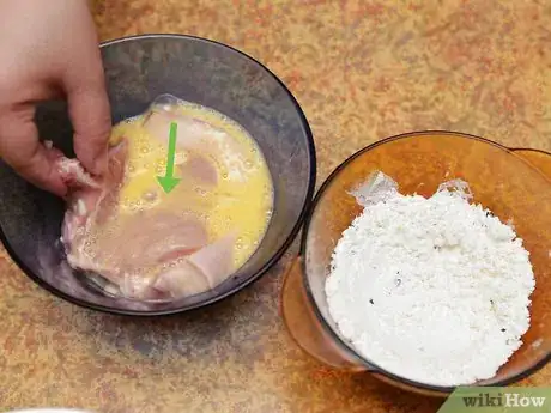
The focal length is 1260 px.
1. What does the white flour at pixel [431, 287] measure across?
I'd say 4.6 inches.
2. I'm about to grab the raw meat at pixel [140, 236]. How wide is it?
About 3.4 inches across.
